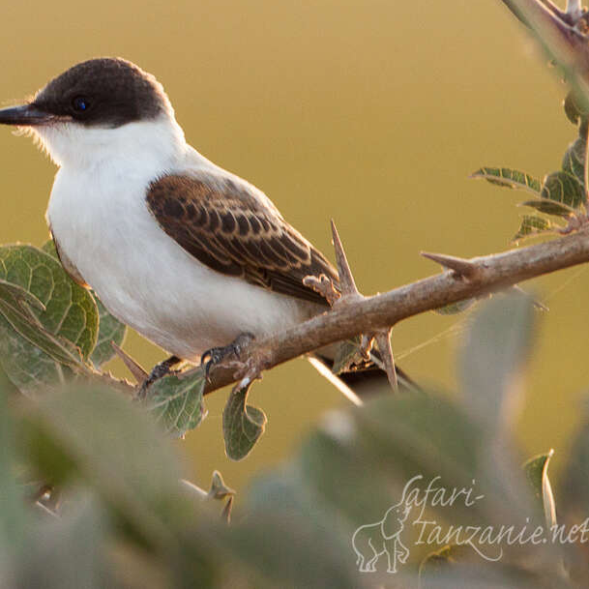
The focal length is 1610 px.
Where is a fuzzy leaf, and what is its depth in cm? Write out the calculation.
Position in the image: (43, 329)
Opposite edges: (18, 245), (59, 382)
Span in the image = √((59 - 18)² + (382 - 245)²) = 143 px
Real span ≈ 3.9 cm
Distance = focal length · real span / span in the image = 1610 · 3.9 / 143 = 43.9 cm
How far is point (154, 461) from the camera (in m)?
0.283
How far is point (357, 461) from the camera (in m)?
0.296
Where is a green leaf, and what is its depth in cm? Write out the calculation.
Position in the image: (496, 356)
Opposite edges: (483, 420), (509, 294)
Span in the image = √((509 - 483)² + (420 - 294)²) = 129 px
Real span ≈ 2.3 cm
Distance = focal length · real span / span in the image = 1610 · 2.3 / 129 = 28.7 cm
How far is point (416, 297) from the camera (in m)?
0.423
